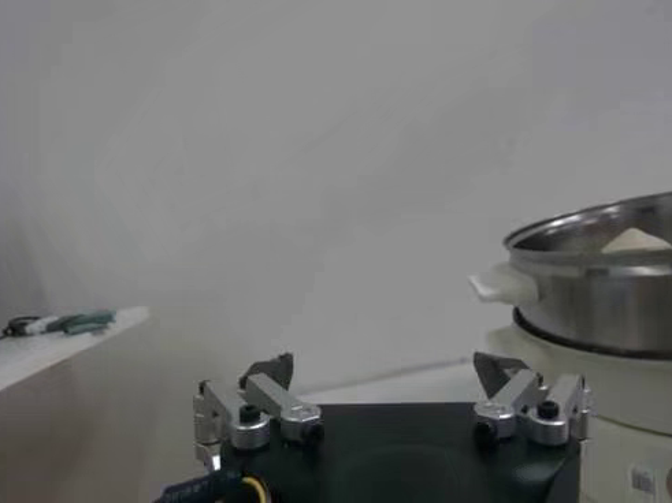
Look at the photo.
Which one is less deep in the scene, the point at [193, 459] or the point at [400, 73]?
the point at [400, 73]
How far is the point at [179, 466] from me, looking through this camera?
811 millimeters
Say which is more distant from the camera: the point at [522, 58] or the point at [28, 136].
the point at [28, 136]
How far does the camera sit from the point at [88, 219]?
775 millimeters
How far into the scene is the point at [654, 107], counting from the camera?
629 millimeters
